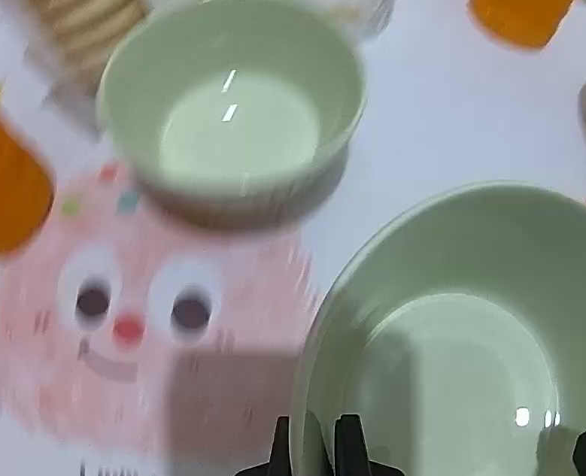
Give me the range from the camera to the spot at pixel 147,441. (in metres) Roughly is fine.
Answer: 0.19 m
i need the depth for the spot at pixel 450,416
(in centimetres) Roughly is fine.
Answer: 14 cm
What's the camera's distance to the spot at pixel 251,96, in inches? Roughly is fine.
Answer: 10 in
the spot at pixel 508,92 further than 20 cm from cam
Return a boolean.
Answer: True
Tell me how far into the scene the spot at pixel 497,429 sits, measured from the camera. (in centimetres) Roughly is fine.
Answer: 14 cm
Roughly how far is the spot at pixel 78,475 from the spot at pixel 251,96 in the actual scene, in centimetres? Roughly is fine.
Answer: 22 cm
